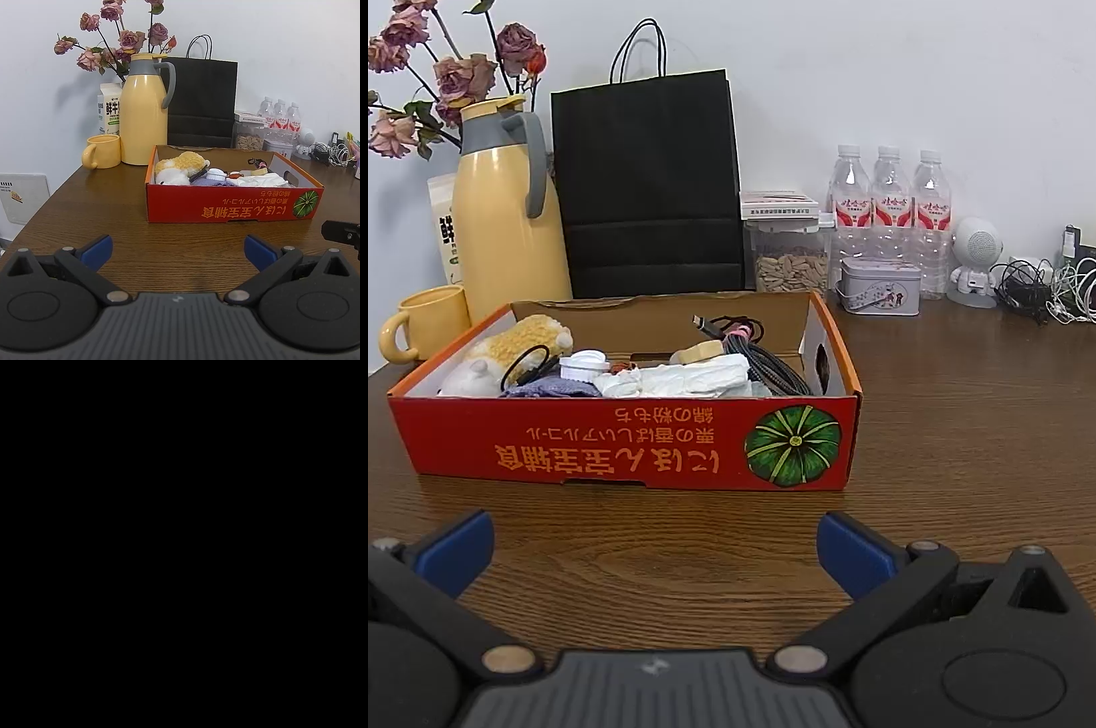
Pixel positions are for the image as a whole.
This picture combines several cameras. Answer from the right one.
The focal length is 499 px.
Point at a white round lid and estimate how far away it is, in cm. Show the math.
Location: (584, 365)
Opposite edges: (559, 361), (608, 369)
Size in pixels = sqrt((608 - 559)^2 + (369 - 361)^2) = 50 px
Real size: about 3.9 cm
Depth = focal length * real size / size in pixels = 499 * 3.9 / 50 = 38.9 cm
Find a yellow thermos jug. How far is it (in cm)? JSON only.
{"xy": [508, 208], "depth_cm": 53.2}
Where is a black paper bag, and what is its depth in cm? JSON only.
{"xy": [648, 181], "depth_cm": 62.3}
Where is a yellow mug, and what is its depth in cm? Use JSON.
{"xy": [429, 322], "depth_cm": 58.2}
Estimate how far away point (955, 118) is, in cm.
56.8
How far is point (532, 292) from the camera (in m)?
0.582
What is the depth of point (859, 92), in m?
0.591
